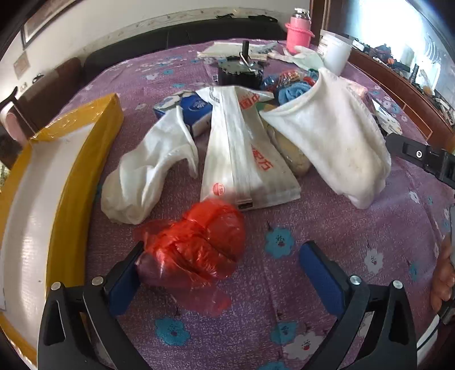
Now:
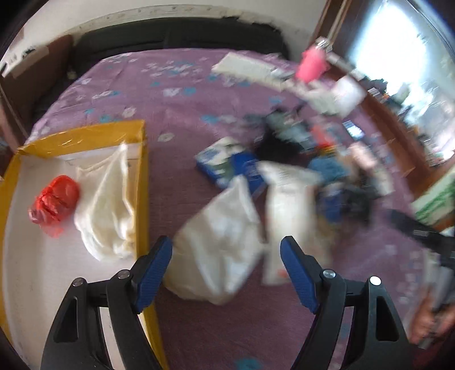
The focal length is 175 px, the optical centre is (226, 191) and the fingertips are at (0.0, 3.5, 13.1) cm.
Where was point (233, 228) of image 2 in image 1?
[163, 147]
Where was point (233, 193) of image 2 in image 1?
[167, 118]
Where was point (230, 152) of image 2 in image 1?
[181, 97]
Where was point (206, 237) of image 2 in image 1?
[138, 156]
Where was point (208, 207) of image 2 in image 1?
[146, 134]
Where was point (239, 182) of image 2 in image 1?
[175, 109]
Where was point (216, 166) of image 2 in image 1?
[165, 108]
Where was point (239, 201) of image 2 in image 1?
[172, 124]
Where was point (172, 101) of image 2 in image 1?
[153, 82]
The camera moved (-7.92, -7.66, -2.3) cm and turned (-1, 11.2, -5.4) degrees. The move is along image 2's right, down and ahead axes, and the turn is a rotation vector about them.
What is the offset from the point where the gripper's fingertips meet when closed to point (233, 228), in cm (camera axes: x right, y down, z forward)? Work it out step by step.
Match in image 1: (163, 147)
Lens distortion: small
Without the rotation = (163, 147) rotated by (1, -11.2, 5.4) degrees = (126, 131)
Disparity in x = 126 - 233 = -107 px
Pixels from centre = 126 - 226 = -100 px
Depth = (focal length · move right - pixels from centre · move ahead) / disparity = (175 · (-7.92) - (-100) · (-2.3)) / (-107) = (-1386 - 230) / (-107) = -1616 / (-107) = 15.1 cm
Right of the camera = (x - centre x) · depth / focal length = (233 - 226) · 15.1 / 175 = 0.6 cm
Down from the camera = (y - centre y) · depth / focal length = (228 - 191) · 15.1 / 175 = 3.2 cm
From the fingertips = (right, down, depth) - fingertips = (0.6, 3.2, 15.1) - (0.0, 3.5, 13.1) = (0.6, -0.3, 2.0) cm
Would closing now pinch that exact spot? no
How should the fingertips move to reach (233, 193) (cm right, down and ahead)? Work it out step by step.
Match in image 1: (167, 118)
Lens distortion: noticeable, but triangulation still works here
Without the rotation = (167, 118) rotated by (1, -11.2, 5.4) degrees = (133, 100)
Disparity in x = 133 - 233 = -100 px
Pixels from centre = 133 - 226 = -93 px
Depth = (focal length · move right - pixels from centre · move ahead) / disparity = (175 · (-7.92) - (-93) · (-2.3)) / (-100) = (-1386 - 213.9) / (-100) = -1599.9 / (-100) = 16.0 cm
Right of the camera = (x - centre x) · depth / focal length = (233 - 226) · 16.0 / 175 = 0.6 cm
Down from the camera = (y - centre y) · depth / focal length = (193 - 191) · 16.0 / 175 = 0.2 cm
From the fingertips = (right, down, depth) - fingertips = (0.6, 0.2, 16.0) - (0.0, 3.5, 13.1) = (0.6, -3.3, 2.9) cm
Would closing now pinch that exact spot? no
